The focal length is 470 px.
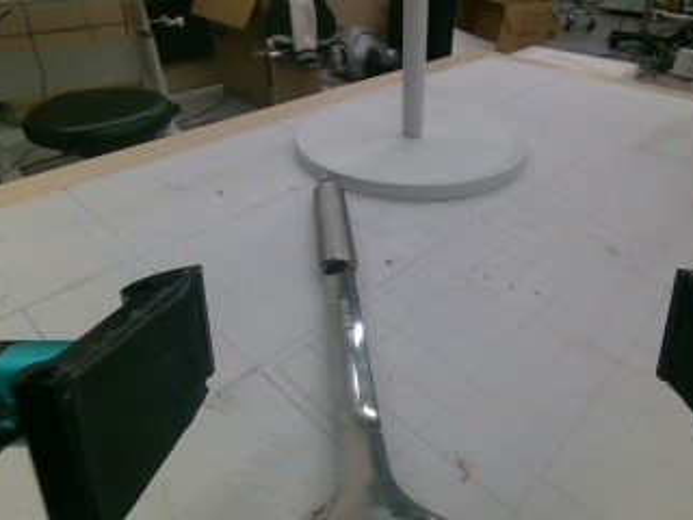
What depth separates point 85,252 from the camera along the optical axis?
0.32 metres

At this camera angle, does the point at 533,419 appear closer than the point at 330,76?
Yes

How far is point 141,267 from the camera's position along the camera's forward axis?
0.30 metres

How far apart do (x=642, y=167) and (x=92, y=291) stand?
1.412ft

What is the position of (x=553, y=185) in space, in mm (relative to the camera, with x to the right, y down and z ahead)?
(168, -61, 368)

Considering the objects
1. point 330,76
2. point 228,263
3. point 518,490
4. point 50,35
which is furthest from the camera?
point 330,76

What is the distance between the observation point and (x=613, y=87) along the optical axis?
0.57 meters

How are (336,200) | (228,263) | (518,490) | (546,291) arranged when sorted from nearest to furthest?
(518,490), (546,291), (228,263), (336,200)

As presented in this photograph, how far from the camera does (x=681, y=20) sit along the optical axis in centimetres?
308.2

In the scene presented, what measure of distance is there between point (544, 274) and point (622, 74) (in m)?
2.32

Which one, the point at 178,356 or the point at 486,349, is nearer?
the point at 178,356

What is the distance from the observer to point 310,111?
52.3 cm

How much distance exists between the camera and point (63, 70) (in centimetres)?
181.4

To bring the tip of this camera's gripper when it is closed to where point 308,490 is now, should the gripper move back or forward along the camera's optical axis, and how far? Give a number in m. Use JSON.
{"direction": "forward", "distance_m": 0.069}

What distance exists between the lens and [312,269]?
29.2 cm

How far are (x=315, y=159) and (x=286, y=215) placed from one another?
0.236ft

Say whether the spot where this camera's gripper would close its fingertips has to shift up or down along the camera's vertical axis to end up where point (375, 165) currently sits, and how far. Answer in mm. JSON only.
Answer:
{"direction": "up", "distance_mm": 83}

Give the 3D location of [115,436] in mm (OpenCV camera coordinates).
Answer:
(-30, 23, 63)

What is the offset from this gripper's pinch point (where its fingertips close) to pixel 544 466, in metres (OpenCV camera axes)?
(0.060, 0.076, 0.070)

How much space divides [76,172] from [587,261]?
0.41 metres

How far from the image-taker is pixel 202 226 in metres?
0.34

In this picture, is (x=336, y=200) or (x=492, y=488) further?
(x=336, y=200)

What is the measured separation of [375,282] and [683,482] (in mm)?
173

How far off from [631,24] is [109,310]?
13.942 ft

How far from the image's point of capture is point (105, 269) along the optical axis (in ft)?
0.98

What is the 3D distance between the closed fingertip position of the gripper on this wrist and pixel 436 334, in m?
0.14

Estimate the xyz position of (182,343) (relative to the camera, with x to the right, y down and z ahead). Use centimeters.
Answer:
(-2.7, 1.4, 8.1)
